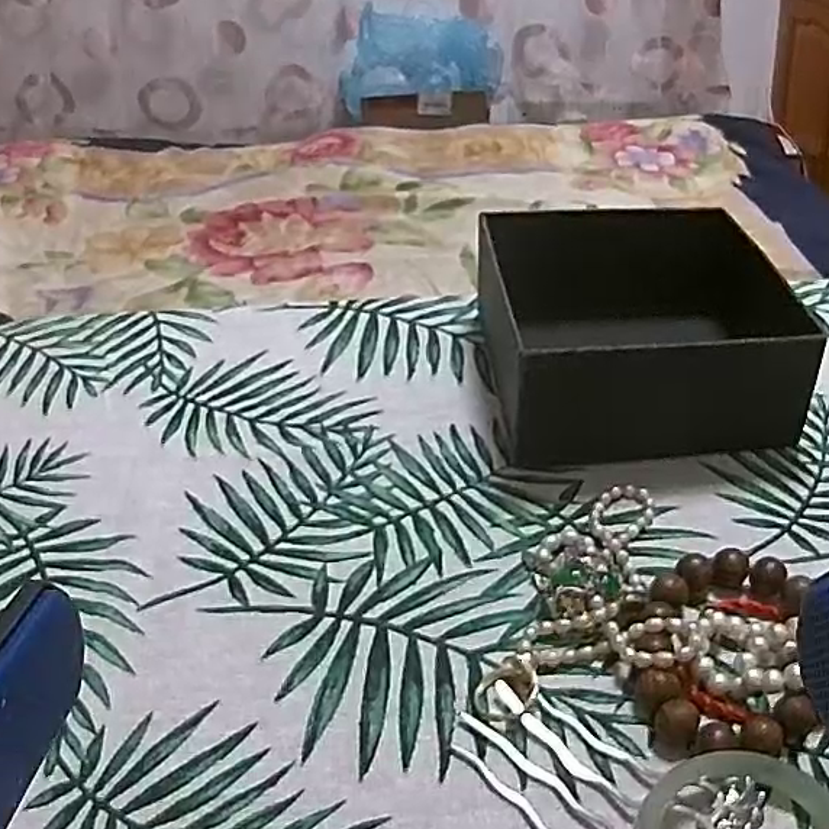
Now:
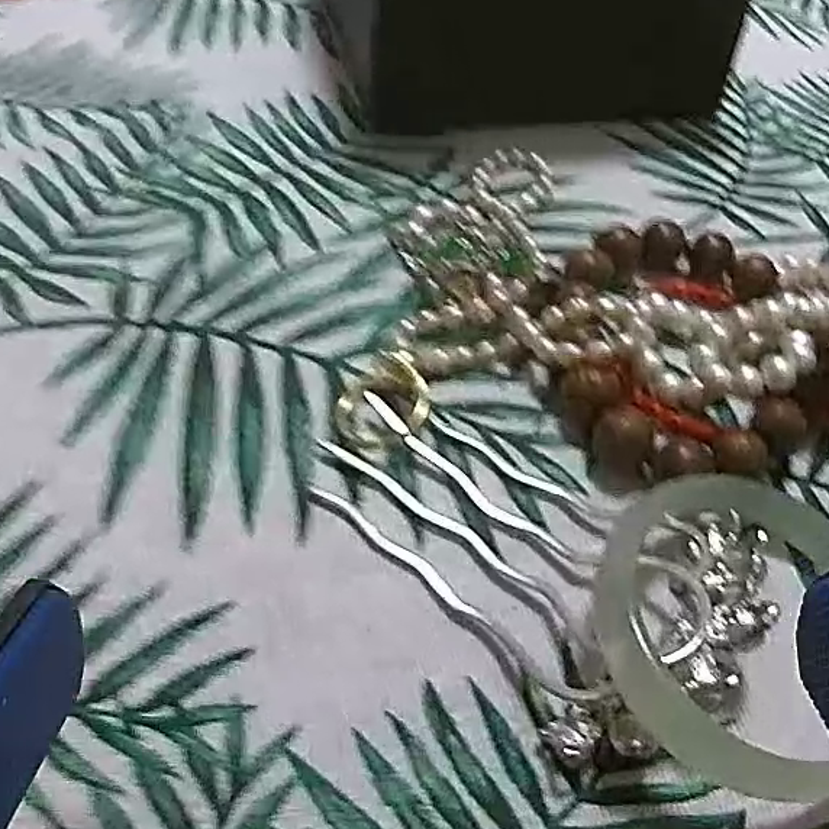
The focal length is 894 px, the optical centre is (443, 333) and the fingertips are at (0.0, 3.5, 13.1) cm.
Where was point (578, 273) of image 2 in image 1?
[660, 594]
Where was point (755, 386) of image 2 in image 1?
[779, 685]
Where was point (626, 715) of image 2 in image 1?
out of view
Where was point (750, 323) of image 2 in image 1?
[787, 635]
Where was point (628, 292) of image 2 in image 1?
[701, 606]
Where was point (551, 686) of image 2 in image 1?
out of view
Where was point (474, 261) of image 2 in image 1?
[583, 585]
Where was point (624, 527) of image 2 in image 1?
[665, 782]
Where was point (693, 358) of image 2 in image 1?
[738, 661]
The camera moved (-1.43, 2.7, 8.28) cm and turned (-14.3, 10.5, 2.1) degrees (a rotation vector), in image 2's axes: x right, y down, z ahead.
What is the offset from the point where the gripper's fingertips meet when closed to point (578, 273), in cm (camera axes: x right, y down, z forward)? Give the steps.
Match in image 1: (660, 594)
Lens distortion: too large to triangulate
Estimated depth ≈ 22.6 cm
Right of the camera = (x − centre x) × depth / focal length = (578 − 443) × 22.6 / 894 = 3.4 cm
Down from the camera = (y − centre y) × depth / focal length = (273 − 333) × 22.6 / 894 = -1.5 cm
Offset = (right, down, depth) − fingertips = (3.4, -1.5, 22.6) − (0.0, 3.5, 13.1) = (3.4, -5.0, 9.5) cm
Between the fingers? no
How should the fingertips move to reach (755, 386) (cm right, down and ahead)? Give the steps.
Match in image 1: (779, 685)
Lens distortion: too large to triangulate
Estimated depth ≈ 19.6 cm
Right of the camera ≈ 7.2 cm
Down from the camera ≈ 1.2 cm
Offset = (right, down, depth) − fingertips = (7.2, 1.2, 19.6) − (0.0, 3.5, 13.1) = (7.2, -2.3, 6.5) cm
Between the fingers? no
